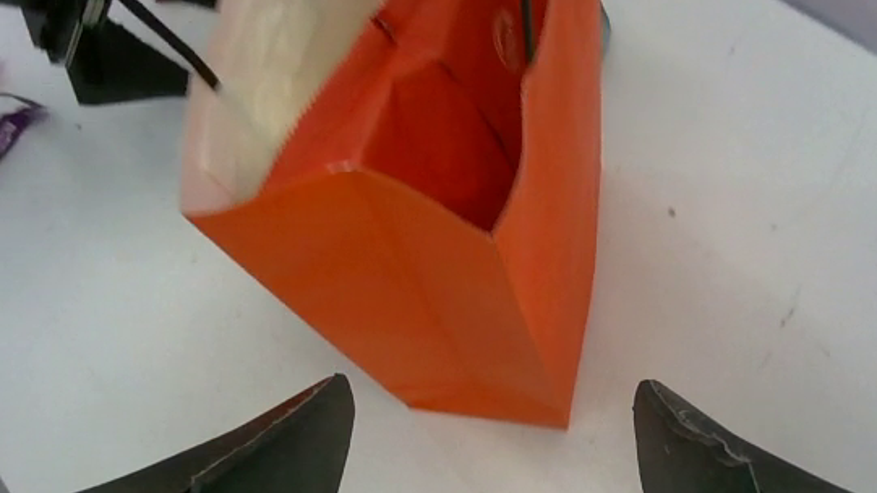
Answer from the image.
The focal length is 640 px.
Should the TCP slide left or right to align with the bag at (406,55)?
left
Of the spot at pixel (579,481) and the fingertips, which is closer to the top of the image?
the fingertips
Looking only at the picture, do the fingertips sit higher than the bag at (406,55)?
no
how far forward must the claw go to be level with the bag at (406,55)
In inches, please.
6.2
